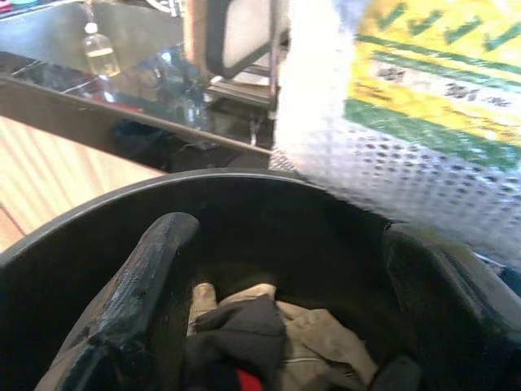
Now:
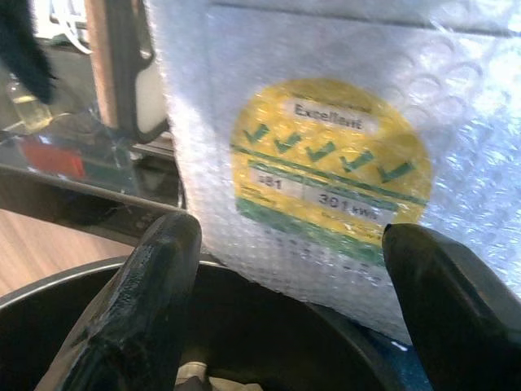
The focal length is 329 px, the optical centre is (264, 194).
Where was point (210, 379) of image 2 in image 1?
[277, 302]
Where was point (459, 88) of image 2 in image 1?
out of view
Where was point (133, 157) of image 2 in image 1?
[206, 99]
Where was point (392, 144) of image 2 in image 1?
out of view
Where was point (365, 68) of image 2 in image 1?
out of view
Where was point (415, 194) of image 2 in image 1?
out of view
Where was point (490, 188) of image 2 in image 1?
out of view
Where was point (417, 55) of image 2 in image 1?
out of view
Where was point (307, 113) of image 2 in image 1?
out of view
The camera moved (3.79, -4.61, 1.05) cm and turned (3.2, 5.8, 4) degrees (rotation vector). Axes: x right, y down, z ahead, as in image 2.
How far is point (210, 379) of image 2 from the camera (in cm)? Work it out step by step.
Same point in image 1: (277, 302)
Lens distortion: small
Corrected for the turn = (277, 302) rotated by (-3.2, -5.8, -4) degrees = (252, 323)
Parallax in y = 323 − 379 = -56 px
Pixels from centre = 323 − 194 = 129 px
Depth = (focal length × move down − pixels from centre × move ahead) / parallax = (329 × (-4.61) − 129 × 1.05) / (-56) = (-1516.69 − 135.45) / (-56) = -1652.14 / (-56) = 29.5 cm
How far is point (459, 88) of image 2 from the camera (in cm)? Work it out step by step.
Same point in image 1: out of view, so can't triangulate
Estimated depth ≈ 9.5 cm
